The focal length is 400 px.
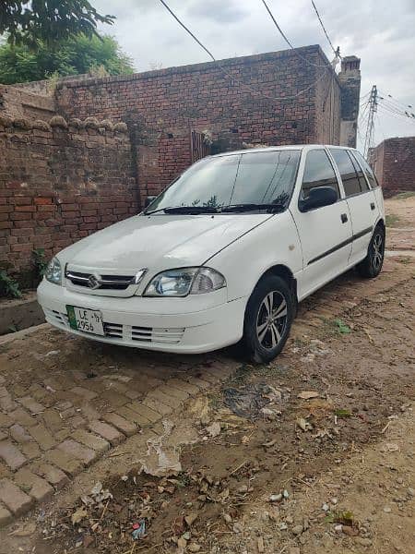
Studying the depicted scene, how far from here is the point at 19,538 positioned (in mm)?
1752

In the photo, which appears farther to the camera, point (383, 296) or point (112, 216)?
point (112, 216)

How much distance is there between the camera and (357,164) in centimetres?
507

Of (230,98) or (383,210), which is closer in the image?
(383,210)

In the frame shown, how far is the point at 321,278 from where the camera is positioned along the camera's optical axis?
3.91 metres

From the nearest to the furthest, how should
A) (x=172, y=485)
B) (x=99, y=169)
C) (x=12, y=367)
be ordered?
1. (x=172, y=485)
2. (x=12, y=367)
3. (x=99, y=169)

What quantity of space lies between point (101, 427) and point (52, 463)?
352 millimetres

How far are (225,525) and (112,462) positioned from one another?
0.74 m

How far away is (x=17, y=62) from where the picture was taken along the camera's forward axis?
609 inches

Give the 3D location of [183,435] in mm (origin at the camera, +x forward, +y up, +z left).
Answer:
(2371, -944, 146)

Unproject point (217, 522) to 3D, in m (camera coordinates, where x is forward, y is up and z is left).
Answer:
(1.77, -1.09, -0.04)

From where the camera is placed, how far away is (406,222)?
11953 mm

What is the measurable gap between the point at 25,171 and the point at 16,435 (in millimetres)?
3337

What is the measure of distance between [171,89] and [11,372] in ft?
29.2

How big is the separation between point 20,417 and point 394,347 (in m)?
2.96

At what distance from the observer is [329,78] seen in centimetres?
1104

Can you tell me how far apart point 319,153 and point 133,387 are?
3.01 m

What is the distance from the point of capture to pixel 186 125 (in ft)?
33.4

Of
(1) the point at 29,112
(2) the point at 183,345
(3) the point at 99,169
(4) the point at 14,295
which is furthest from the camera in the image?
(1) the point at 29,112

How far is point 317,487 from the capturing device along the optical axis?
75.7 inches

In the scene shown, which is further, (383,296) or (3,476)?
(383,296)

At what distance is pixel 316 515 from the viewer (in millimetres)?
1770

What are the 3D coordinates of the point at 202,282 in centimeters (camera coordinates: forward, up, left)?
(261, -3, 3)
